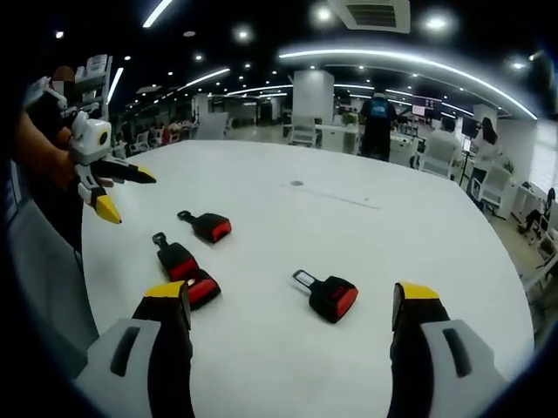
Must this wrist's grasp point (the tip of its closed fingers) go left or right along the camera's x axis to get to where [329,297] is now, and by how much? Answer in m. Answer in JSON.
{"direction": "right", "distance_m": 0.052}

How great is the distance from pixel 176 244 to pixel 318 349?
26.7cm

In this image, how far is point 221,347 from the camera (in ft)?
0.506

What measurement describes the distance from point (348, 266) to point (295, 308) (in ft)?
0.408

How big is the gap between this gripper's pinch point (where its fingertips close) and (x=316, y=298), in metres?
0.110

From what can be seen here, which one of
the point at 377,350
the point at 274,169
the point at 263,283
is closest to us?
the point at 377,350

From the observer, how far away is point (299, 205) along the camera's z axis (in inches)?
19.03

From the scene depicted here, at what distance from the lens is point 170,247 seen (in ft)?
0.861

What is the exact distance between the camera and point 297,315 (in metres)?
0.205

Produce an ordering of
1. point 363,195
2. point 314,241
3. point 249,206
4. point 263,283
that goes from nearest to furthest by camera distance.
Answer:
point 263,283 < point 314,241 < point 249,206 < point 363,195

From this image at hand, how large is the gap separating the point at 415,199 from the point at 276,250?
574 millimetres

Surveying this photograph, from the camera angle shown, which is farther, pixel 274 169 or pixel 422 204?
pixel 274 169

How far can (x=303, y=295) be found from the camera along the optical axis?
0.234 meters

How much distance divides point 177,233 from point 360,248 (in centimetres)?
37.8

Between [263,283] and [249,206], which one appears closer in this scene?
[263,283]

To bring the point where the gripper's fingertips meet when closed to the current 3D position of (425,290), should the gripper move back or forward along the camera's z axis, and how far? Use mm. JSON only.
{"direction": "back", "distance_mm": 50}

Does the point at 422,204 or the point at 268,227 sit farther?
the point at 422,204

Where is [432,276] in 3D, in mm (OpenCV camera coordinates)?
(277, 133, 242)

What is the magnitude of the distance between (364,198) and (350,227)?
20.0 centimetres

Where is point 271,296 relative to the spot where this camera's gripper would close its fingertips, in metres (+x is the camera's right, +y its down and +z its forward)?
(-0.021, 0.064, 0.106)

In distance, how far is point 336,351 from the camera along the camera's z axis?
0.509 ft

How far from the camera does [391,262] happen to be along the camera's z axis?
28.8 cm

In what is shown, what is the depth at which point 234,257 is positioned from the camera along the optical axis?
0.300m

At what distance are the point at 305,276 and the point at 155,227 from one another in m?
0.354

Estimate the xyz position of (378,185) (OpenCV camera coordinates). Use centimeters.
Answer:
(38.1, -8.0, 66.8)

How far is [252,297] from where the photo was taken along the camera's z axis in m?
0.229

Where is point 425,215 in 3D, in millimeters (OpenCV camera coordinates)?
(450, 31, 461)
